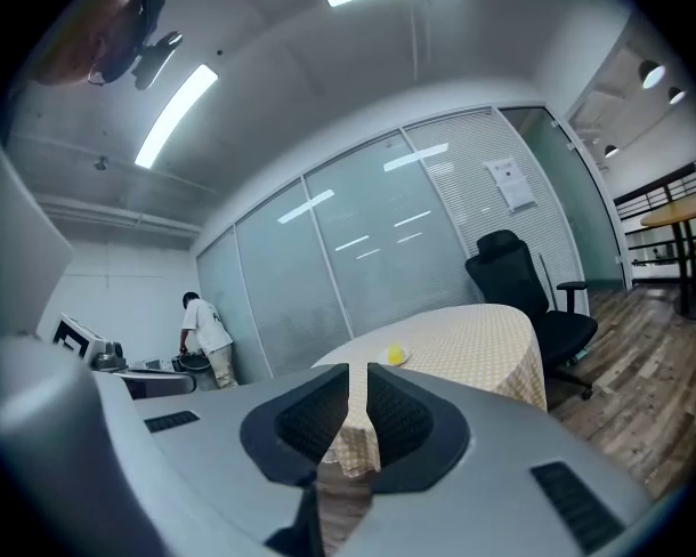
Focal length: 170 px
point (229,199)/point (332,216) closer to camera ... Point (332,216)
dist point (462,298) to point (476,331) ... 0.74 metres
point (371,250) camera distance ... 1.38 metres
point (294,245) distance from viewpoint ... 1.61 metres
point (476,331) z distance from camera ... 0.52 metres
measured depth of point (365,259) ... 1.39 metres
depth at point (462,298) ... 1.14 metres
